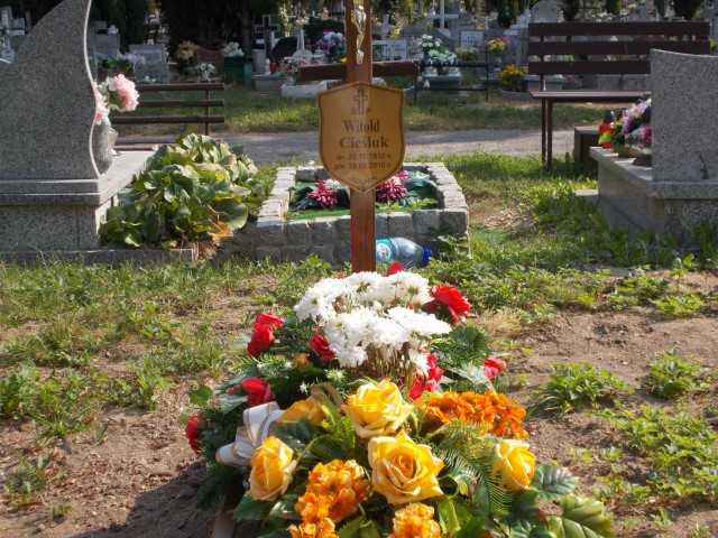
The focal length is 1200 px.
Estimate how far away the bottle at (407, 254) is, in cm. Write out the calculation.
Edges: (375, 247), (432, 255)
Real size ≈ 23.3 cm
Size in pixels = √((432 - 375)² + (255 - 247)²) = 58 px
Distance = focal length · real size / size in pixels = 1200 · 23.3 / 58 = 482.1 cm
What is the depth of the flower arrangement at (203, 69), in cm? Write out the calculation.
Edges: (194, 68), (216, 69)
Real size ≈ 24.6 cm
Size in pixels = √((216 - 194)² + (69 - 68)²) = 22 px
Distance = focal length · real size / size in pixels = 1200 · 24.6 / 22 = 1341.8 cm
